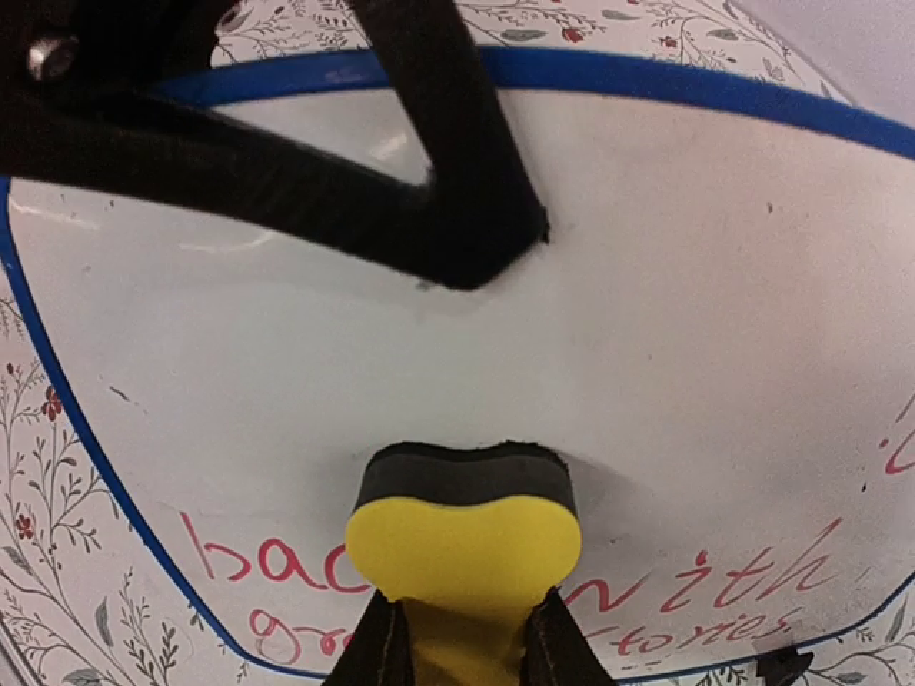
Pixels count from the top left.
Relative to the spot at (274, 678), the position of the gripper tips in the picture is higher.
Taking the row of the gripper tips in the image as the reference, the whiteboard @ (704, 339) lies above it.
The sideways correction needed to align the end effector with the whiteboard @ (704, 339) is 1.5 in right.
